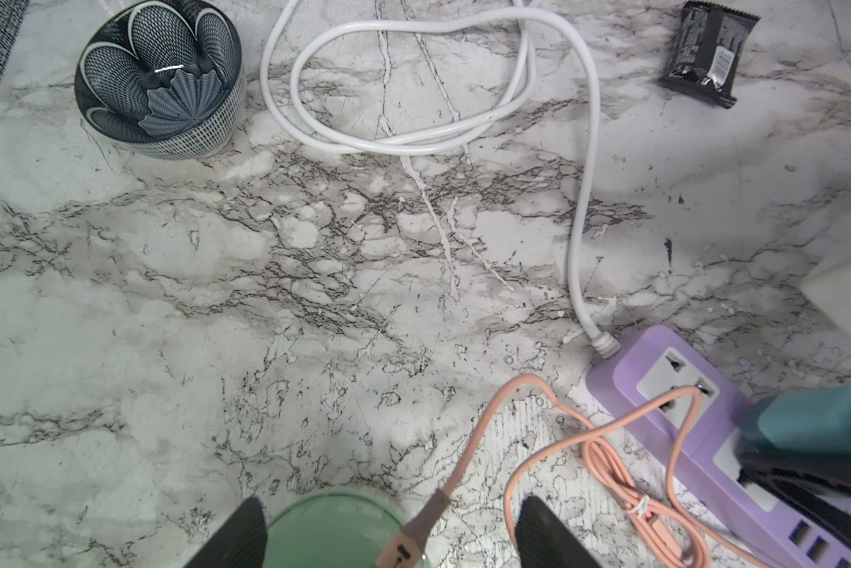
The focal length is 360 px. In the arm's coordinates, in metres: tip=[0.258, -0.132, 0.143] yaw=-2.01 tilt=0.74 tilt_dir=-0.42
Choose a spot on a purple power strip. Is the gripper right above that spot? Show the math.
Purple power strip: pixel (789, 542)
Spot straight below the gripper: (387, 459)
Offset right in the image ≈ 0.199 m
Offset up in the image ≈ -0.033 m
Image right, in the arm's axes = (cos(yaw), sin(yaw)) = (cos(-2.01), sin(-2.01)) = (-0.425, -0.905)
Image up, in the arm's axes = (-sin(yaw), cos(yaw)) = (0.905, -0.425)
Move = offset right × image right + offset up × image up = 0.199 × (-0.425, -0.905) + (-0.033) × (0.905, -0.425) = (-0.114, -0.166) m
Target = tip + move = (0.258, -0.132) + (-0.114, -0.166) = (0.144, -0.298) m
Distance to move = √((-0.114)² + (-0.166)²) = 0.201 m
Lined up (within 0.02 m)? 0.201 ≥ 0.02, so no
